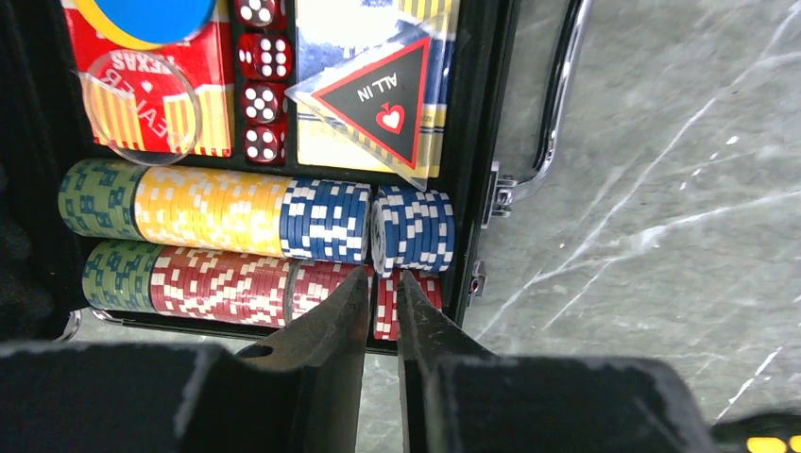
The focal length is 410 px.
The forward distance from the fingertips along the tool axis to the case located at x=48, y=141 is 60 mm.
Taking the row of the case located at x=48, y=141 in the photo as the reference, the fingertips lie below it.
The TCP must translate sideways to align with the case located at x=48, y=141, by 149 mm to the left.
